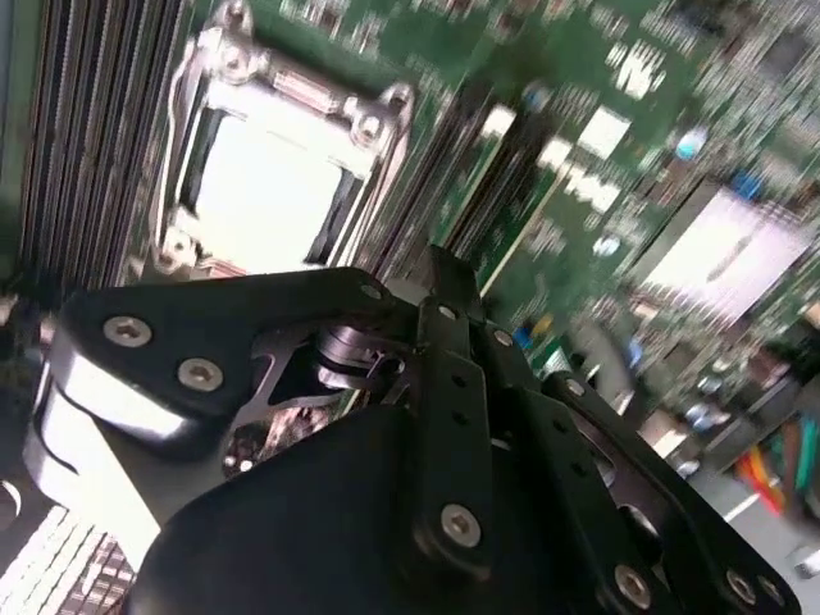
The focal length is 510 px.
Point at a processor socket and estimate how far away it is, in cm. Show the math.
Pixel: (283, 160)
Endpoints: (169, 132), (402, 163)
Size in the image = √((402 − 169)² + (163 − 132)²) = 235 px
True size ≈ 7.9 cm
Distance = focal length × true size / size in the image = 510 × 7.9 / 235 = 17.1 cm
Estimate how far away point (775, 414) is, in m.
0.21
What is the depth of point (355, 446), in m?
0.08
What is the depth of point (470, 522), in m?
0.07
